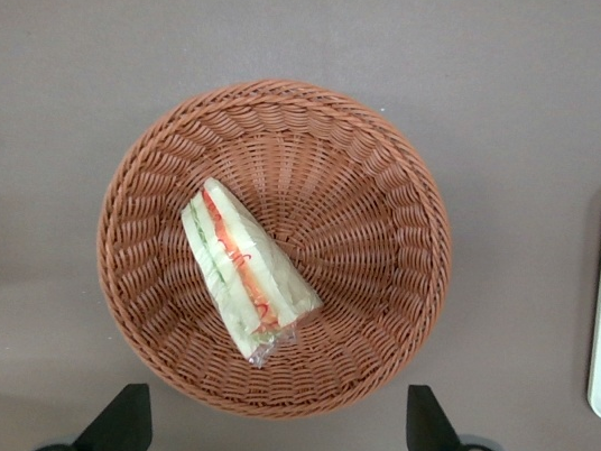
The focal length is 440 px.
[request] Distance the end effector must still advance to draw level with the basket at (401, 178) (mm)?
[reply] 203 mm.
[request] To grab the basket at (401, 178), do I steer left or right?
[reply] Right.
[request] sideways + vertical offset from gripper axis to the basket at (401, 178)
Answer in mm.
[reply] 84 mm right, then 78 mm up.
